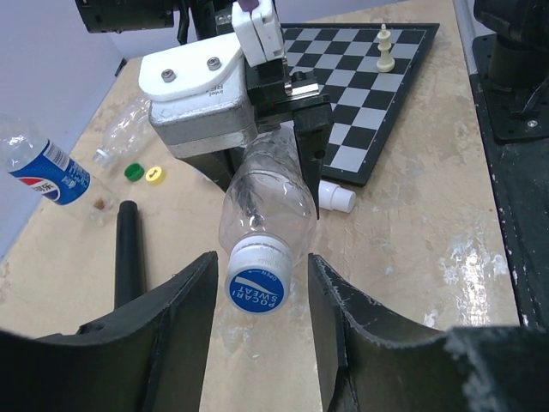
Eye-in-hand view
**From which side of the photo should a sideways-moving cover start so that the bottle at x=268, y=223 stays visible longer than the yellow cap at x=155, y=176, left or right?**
Left.

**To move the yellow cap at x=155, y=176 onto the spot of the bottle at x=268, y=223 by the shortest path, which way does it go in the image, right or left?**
Right.

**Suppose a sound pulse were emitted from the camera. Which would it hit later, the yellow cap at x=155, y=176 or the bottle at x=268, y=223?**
The yellow cap.

